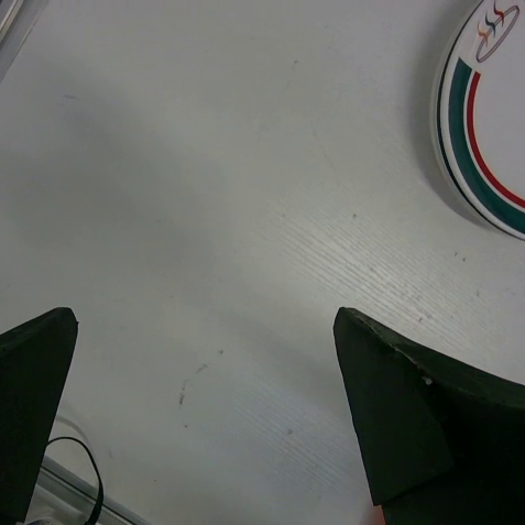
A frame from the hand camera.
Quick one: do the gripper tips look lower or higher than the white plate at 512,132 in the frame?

Lower.

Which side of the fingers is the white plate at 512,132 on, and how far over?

Right 22.1 cm.

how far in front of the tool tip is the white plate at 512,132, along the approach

19.3 cm.

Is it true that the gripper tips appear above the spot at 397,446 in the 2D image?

Yes.

